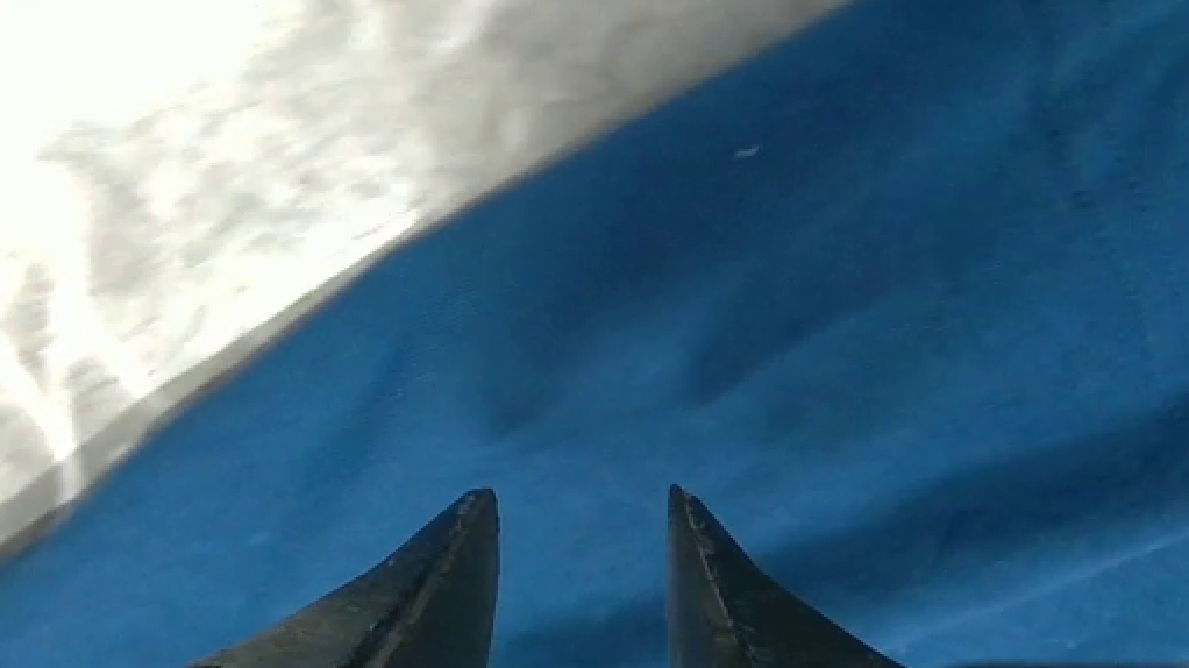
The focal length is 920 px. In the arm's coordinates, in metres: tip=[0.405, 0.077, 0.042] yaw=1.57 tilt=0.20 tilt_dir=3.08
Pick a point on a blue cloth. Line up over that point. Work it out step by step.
Blue cloth: at (936, 289)
Where the gripper would land: (583, 416)
Error right in the picture ≈ 0.060 m
Error up in the picture ≈ 0.026 m
Picture right, in the arm's axes = (cos(yaw), sin(yaw)) = (cos(1.57), sin(1.57)) = (0.001, 1.000)
Picture up, in the arm's axes = (-sin(yaw), cos(yaw)) = (-1.000, 0.001)
Move = error right × picture right + error up × picture up = 0.060 × (0.001, 1.000) + 0.026 × (-1.000, 0.001) = (-0.026, 0.060) m
Goal = tip + move = (0.405, 0.077) + (-0.026, 0.060) = (0.379, 0.137) m
Length of the move = √((-0.026)² + 0.060²) = 0.065 m
Lined up already (within 0.02 m)? 0.065 ≥ 0.02, so no
